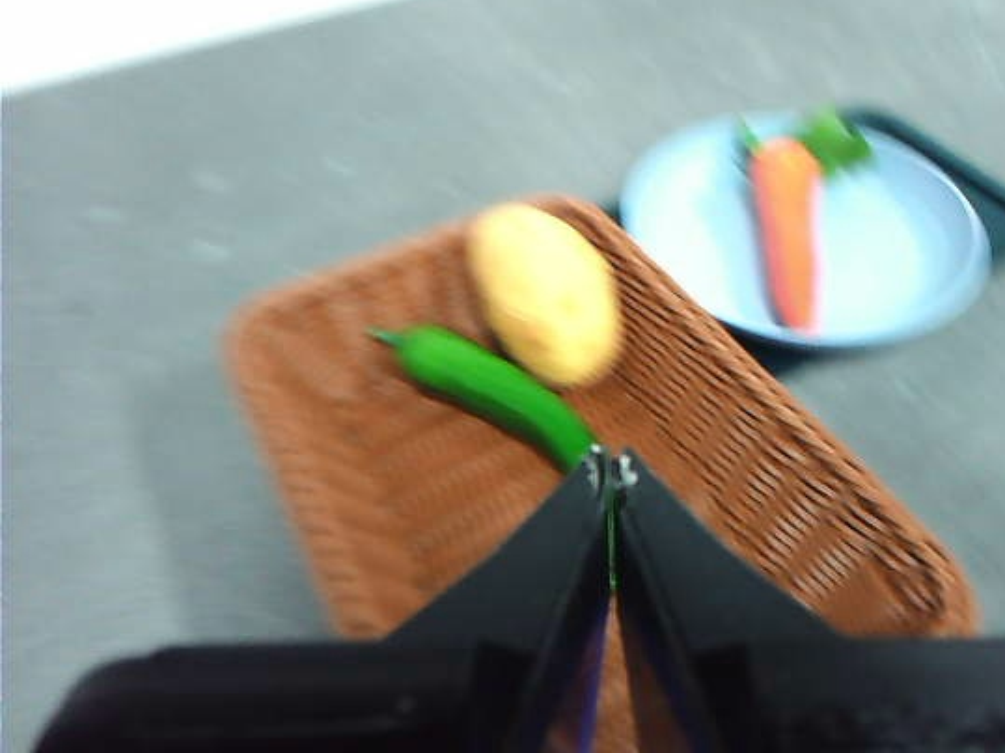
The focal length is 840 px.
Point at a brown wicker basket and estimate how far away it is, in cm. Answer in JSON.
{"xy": [403, 487], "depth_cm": 38.0}
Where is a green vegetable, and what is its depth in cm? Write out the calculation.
Position in the image: (457, 369)
Edge pixels: (469, 409), (499, 359)
Apparent size = √((499 - 469)² + (409 - 359)²) = 58 px
True size ≈ 2.8 cm
Depth = focal length × true size / apparent size = 840 × 2.8 / 58 = 40.6 cm
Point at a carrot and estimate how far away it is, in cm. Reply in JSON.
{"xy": [785, 170], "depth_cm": 50.9}
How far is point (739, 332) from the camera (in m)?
0.449
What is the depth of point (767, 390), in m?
0.357
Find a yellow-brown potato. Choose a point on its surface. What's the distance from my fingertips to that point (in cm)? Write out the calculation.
Where the fingertips would meet: pixel (610, 477), depth ≈ 13.3 cm
Yellow-brown potato: pixel (545, 282), depth ≈ 38.7 cm
Ahead = object depth - fingertip depth = 38.7 - 13.3 = 25.4 cm
Right of the fingertips ≈ -3.0 cm
Down from the fingertips ≈ -3.8 cm
Total distance = √(ahead² + right² + down²) = √(25.4² + (-3.0)² + (-3.8)²) = 25.9 cm
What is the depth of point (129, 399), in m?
0.431
